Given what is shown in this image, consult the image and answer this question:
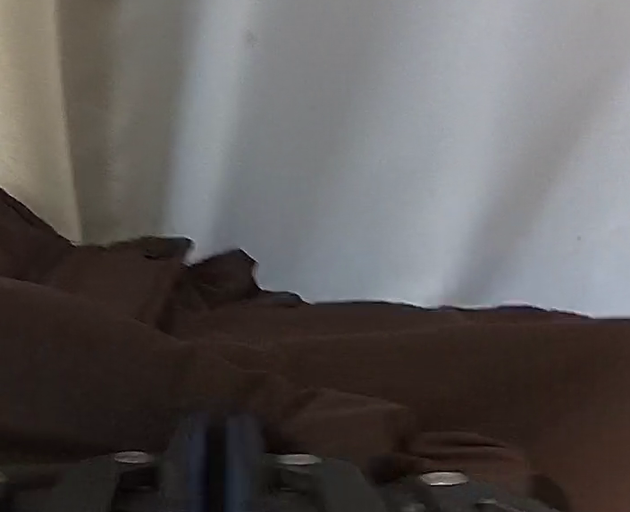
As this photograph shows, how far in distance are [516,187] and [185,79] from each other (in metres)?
0.17

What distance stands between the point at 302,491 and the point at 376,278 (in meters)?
0.25

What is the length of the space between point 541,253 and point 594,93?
0.290 ft

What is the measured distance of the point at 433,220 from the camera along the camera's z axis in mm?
333

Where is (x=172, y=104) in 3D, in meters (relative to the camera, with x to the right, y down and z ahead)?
(-0.068, -0.074, 0.314)

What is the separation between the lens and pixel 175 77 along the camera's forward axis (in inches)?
12.11

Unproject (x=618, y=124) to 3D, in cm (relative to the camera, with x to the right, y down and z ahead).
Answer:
(15.7, -6.6, 31.3)

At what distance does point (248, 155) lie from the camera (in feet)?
1.05

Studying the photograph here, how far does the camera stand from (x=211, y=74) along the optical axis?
0.31 metres

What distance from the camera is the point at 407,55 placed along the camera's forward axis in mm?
298

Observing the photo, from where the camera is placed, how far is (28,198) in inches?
12.23

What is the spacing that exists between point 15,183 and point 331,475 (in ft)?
0.89

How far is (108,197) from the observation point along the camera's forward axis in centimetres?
33.0

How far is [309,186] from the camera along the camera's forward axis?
327 millimetres

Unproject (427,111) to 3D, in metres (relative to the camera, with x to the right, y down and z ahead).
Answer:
(0.055, -0.068, 0.310)

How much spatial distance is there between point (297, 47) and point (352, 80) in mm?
30

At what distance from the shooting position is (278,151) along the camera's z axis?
1.050ft

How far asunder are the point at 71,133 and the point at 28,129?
0.02m
